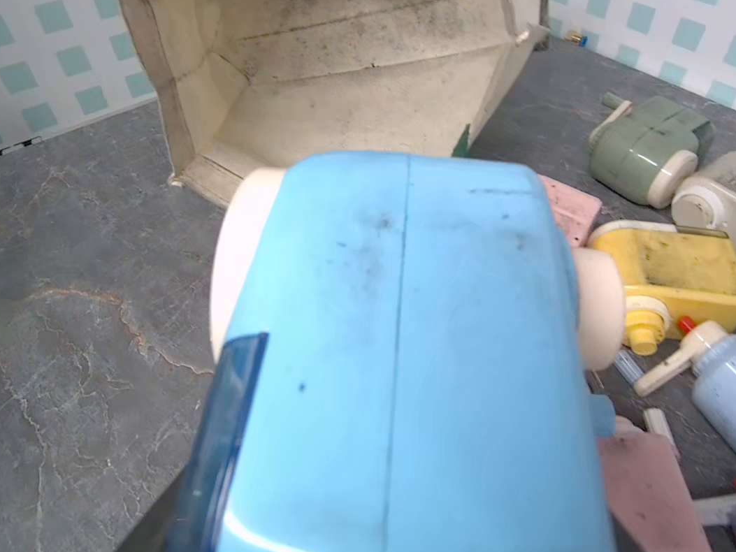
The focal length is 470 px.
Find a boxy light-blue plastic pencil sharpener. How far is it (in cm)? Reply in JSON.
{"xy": [394, 501], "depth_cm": 5.9}
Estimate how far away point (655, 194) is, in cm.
38.4
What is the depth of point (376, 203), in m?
0.092
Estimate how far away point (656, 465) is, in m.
0.212
